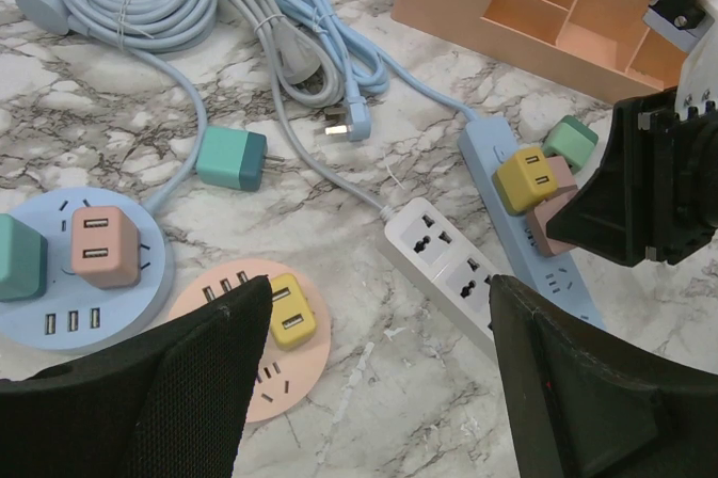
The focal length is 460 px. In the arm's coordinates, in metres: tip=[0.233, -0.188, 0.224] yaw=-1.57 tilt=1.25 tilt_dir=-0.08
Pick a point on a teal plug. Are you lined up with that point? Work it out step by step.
Teal plug: pixel (1, 248)
Going straight down, the gripper lands at: (323, 349)
Offset right in the image ~ -0.180 m
Offset up in the image ~ 0.043 m
Image right, in the arm's axes = (cos(yaw), sin(yaw)) = (cos(-1.57), sin(-1.57)) = (0.001, -1.000)
Image up, in the arm's axes = (-sin(yaw), cos(yaw)) = (1.000, 0.001)
Move = offset right * image right + offset up * image up = -0.180 * (0.001, -1.000) + 0.043 * (1.000, 0.001) = (0.043, 0.180) m
Target = tip + move = (0.233, -0.188) + (0.043, 0.180) = (0.276, -0.008) m
Length of the move = sqrt(0.043**2 + 0.180**2) = 0.185 m
Lined up (within 0.02 m)? 0.185 >= 0.02, so no
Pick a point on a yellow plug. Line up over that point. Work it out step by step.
Yellow plug: pixel (293, 325)
Going straight down, the gripper lands at: (323, 349)
Offset right in the image ~ -0.023 m
Offset up in the image ~ 0.009 m
Image right, in the arm's axes = (cos(yaw), sin(yaw)) = (cos(-1.57), sin(-1.57)) = (0.001, -1.000)
Image up, in the arm's axes = (-sin(yaw), cos(yaw)) = (1.000, 0.001)
Move = offset right * image right + offset up * image up = -0.023 * (0.001, -1.000) + 0.009 * (1.000, 0.001) = (0.009, 0.023) m
Target = tip + move = (0.233, -0.188) + (0.009, 0.023) = (0.242, -0.165) m
Length of the move = sqrt(0.009**2 + 0.023**2) = 0.025 m
Lined up already (within 0.02 m)? 0.025 >= 0.02, so no
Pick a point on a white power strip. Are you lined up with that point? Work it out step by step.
White power strip: pixel (426, 248)
Going straight down, the gripper lands at: (323, 349)
Offset right in the image ~ 0.074 m
Offset up in the image ~ 0.079 m
Image right, in the arm's axes = (cos(yaw), sin(yaw)) = (cos(-1.57), sin(-1.57)) = (0.001, -1.000)
Image up, in the arm's axes = (-sin(yaw), cos(yaw)) = (1.000, 0.001)
Move = offset right * image right + offset up * image up = 0.074 * (0.001, -1.000) + 0.079 * (1.000, 0.001) = (0.079, -0.074) m
Target = tip + move = (0.233, -0.188) + (0.079, -0.074) = (0.312, -0.262) m
Length of the move = sqrt(0.079**2 + (-0.074)**2) = 0.108 m
Lined up (within 0.02 m)? 0.108 >= 0.02, so no
